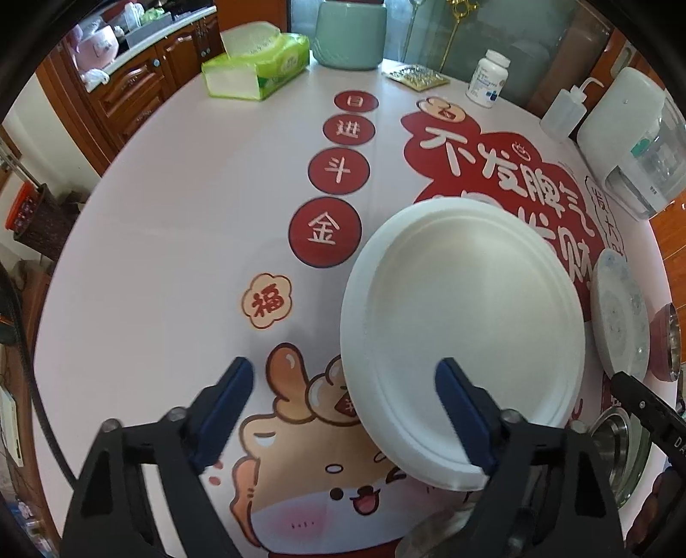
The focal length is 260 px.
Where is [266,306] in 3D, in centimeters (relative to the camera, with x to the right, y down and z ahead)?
(-5.1, 1.1, 17.5)

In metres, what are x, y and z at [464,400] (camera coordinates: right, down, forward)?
(0.044, 0.039, 0.082)

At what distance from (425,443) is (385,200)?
7.41 inches

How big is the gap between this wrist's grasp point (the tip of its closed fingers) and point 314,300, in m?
0.059

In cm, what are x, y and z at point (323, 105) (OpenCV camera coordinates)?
(-2.1, -22.2, 25.9)

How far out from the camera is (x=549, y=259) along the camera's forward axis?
19.0cm

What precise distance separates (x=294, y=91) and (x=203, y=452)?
0.373 metres

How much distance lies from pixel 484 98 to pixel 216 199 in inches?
16.32

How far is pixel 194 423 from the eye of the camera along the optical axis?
66mm

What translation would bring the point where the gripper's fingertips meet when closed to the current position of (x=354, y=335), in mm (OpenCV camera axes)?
(8, -8, 26)

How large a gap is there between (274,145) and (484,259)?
22.4 centimetres

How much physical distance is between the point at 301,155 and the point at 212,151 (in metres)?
0.097

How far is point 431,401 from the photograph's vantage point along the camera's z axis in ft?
0.528

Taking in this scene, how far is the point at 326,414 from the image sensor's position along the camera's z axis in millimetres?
155

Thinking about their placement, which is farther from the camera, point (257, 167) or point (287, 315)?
point (257, 167)

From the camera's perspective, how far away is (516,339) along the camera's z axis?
18.0 centimetres

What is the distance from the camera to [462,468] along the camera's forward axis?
131 millimetres

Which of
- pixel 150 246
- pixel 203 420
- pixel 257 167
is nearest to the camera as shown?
pixel 203 420

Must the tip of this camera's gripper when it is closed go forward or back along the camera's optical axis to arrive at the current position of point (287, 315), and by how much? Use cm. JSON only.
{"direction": "forward", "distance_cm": 4.4}

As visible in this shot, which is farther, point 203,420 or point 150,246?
point 150,246

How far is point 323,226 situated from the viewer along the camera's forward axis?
0.199 meters

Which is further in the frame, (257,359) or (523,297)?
(523,297)

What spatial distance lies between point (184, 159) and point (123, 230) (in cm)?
9.7

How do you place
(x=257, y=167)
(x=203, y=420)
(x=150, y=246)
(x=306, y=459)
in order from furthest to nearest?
(x=257, y=167) > (x=150, y=246) > (x=306, y=459) > (x=203, y=420)

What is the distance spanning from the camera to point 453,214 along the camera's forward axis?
195 mm

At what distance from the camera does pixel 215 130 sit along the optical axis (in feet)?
0.773

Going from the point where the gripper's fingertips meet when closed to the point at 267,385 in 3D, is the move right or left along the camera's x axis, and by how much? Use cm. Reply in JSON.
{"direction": "left", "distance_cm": 4.7}
